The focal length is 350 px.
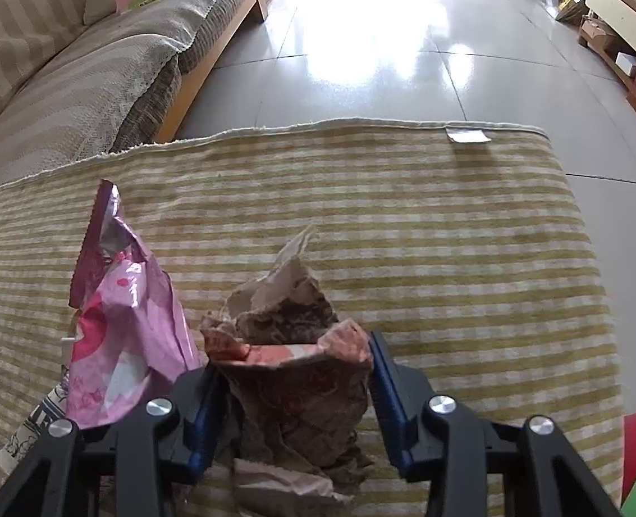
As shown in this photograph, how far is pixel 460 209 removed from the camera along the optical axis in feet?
0.540

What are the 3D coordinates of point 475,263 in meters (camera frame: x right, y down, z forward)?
(0.073, 0.002, 0.149)

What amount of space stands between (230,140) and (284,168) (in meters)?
0.051

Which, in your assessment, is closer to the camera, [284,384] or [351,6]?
[284,384]

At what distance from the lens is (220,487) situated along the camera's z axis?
11.6 cm

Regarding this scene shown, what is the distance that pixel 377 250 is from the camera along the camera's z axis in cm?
16.0

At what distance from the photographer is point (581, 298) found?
130 millimetres

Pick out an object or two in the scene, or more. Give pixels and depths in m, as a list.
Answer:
- crumpled brown paper wrapper (298, 384): 0.093 m
- pink snack bag (124, 328): 0.107 m

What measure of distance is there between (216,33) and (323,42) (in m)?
0.476

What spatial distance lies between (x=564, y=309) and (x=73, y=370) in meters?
0.203

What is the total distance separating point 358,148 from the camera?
0.195 metres

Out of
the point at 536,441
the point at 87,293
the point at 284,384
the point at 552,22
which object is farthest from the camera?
the point at 552,22

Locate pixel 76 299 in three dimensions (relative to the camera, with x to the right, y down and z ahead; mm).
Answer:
(-138, 24, 162)

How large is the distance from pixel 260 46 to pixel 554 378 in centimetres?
147.1

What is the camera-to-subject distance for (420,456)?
64 mm

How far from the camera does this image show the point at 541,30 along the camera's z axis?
111.5cm

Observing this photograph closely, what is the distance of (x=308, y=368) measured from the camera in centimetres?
9.2
